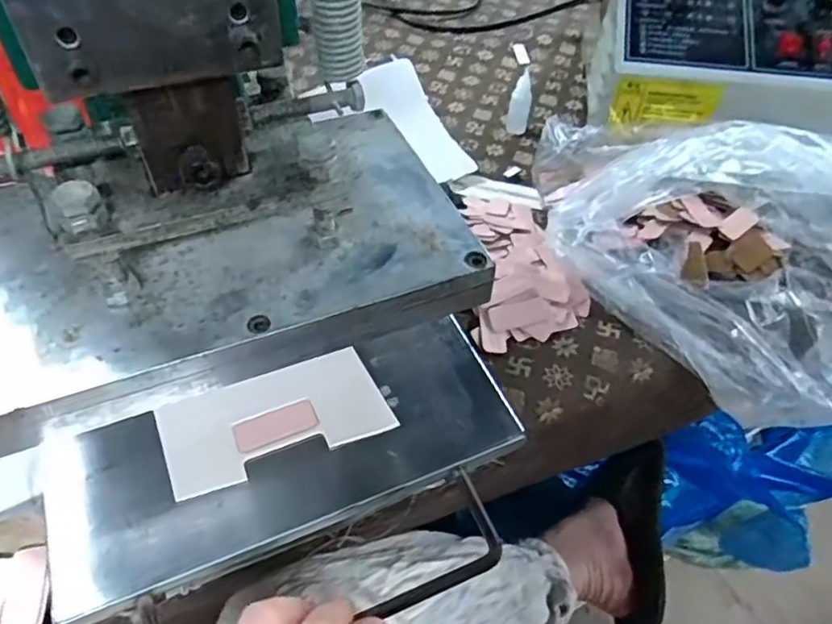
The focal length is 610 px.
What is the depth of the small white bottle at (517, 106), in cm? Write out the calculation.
Edge pixels: (527, 69), (513, 135)
Actual span ≈ 7.9 cm
Span in the image = √((527 - 513)² + (135 - 69)²) = 67 px
Depth = focal length · actual span / span in the image = 610 · 7.9 / 67 = 71.9 cm
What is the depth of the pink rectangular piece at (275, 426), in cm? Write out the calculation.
Edge pixels: (235, 441), (315, 412)
Actual span ≈ 5.4 cm
Span in the image = √((315 - 235)² + (441 - 412)²) = 85 px
Depth = focal length · actual span / span in the image = 610 · 5.4 / 85 = 38.8 cm
